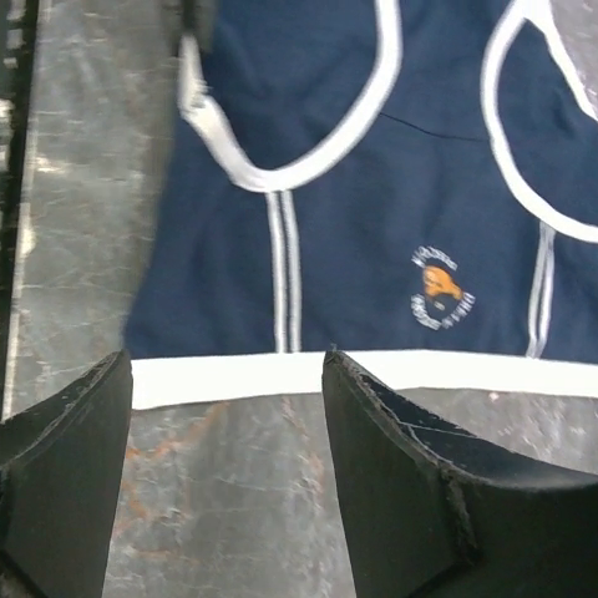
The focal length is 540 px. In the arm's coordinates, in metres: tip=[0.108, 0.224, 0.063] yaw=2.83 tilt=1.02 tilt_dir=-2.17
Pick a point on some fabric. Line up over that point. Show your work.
Fabric: pixel (401, 217)
Where the gripper would land: (168, 355)
Error right in the picture ≈ 0.103 m
Error up in the picture ≈ 0.059 m
Picture right, in the arm's axes = (cos(yaw), sin(yaw)) = (cos(2.83), sin(2.83)) = (-0.952, 0.307)
Picture up, in the arm's axes = (-sin(yaw), cos(yaw)) = (-0.307, -0.952)
Move = error right × picture right + error up × picture up = 0.103 × (-0.952, 0.307) + 0.059 × (-0.307, -0.952) = (-0.116, -0.025) m
New position = tip + move = (0.108, 0.224) + (-0.116, -0.025) = (-0.008, 0.199) m
Distance to move = √((-0.116)² + (-0.025)²) = 0.119 m
Lined up already (within 0.02 m)? 0.119 ≥ 0.02, so no
